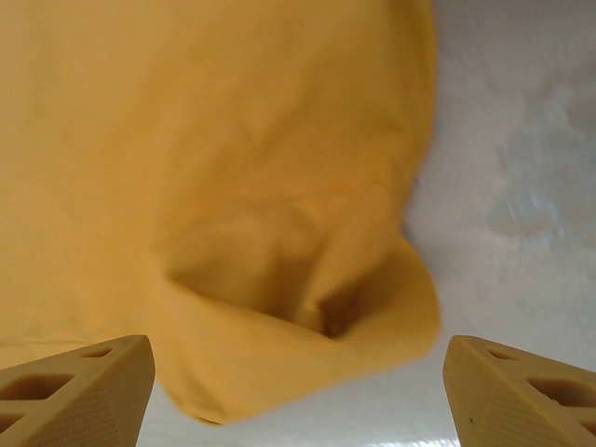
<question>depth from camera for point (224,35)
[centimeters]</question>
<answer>Around 20.8 centimeters.</answer>
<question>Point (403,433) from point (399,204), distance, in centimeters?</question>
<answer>Around 10.9 centimeters.</answer>
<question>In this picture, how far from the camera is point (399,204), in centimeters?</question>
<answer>Around 17.3 centimeters.</answer>
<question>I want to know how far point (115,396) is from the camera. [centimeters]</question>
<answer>Around 7.8 centimeters.</answer>
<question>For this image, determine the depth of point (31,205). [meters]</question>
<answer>Around 0.257 meters.</answer>
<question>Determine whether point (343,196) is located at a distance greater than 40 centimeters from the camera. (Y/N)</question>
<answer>N.</answer>
